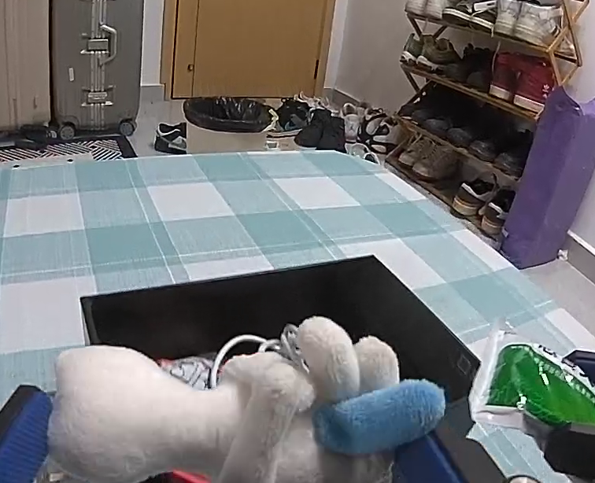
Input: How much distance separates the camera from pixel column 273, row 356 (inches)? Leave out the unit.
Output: 4.1
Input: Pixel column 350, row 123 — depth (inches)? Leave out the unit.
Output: 81.0
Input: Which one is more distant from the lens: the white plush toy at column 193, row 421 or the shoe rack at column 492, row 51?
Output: shoe rack
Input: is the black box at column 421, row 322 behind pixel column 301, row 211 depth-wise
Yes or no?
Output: No
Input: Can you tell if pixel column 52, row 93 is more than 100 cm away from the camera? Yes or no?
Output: Yes
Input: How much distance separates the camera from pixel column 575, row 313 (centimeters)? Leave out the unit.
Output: 124.3
